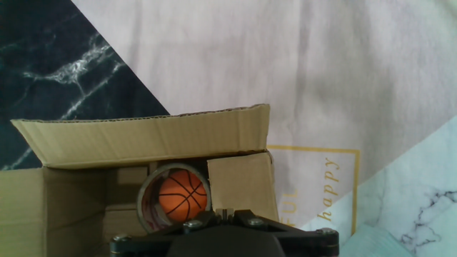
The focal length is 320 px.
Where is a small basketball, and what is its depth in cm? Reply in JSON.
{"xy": [183, 199], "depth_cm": 35.3}
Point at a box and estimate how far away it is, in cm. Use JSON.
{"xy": [68, 200], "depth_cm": 31.4}
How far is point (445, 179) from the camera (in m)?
0.415
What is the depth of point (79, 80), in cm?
43.9
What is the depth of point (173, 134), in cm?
25.9
